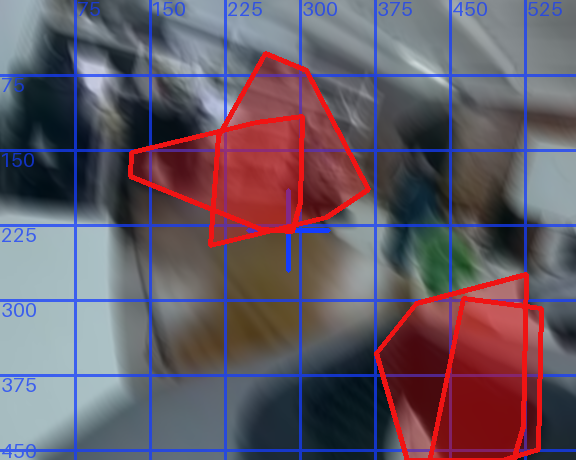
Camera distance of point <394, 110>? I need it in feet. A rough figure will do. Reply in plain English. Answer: The camera depth at point <394, 110> is 17ft.
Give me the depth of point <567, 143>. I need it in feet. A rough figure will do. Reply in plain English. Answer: The distance from the camera to point <567, 143> is 6ft.
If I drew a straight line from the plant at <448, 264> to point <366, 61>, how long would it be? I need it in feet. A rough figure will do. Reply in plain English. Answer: The 3D distance between the plant at <448, 264> and point <366, 61> comes to 15ft.
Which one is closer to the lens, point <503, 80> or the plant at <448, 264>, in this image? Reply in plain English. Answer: Depth-wise, of point <503, 80> and the plant at <448, 264>, the nearer is the plant at <448, 264>.
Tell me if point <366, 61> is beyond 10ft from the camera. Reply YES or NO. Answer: YES
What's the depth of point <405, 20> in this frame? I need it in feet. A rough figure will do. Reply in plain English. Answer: The distance between the lens and point <405, 20> is 10ft.
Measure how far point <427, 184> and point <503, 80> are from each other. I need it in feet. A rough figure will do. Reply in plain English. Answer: A string stretched from point <427, 184> to point <503, 80> would measure 11ft.
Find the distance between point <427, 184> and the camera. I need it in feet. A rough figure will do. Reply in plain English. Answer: Looking through the camera, point <427, 184> is about 7ft away.
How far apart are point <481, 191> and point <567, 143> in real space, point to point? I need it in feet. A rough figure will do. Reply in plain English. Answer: The straight-line distance between point <481, 191> and point <567, 143> is 7ft.
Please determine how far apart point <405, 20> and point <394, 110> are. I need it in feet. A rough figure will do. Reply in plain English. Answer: The real-world distance between point <405, 20> and point <394, 110> is approximately 7ft.
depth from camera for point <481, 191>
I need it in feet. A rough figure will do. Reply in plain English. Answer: From the lens, point <481, 191> is about 13ft away.
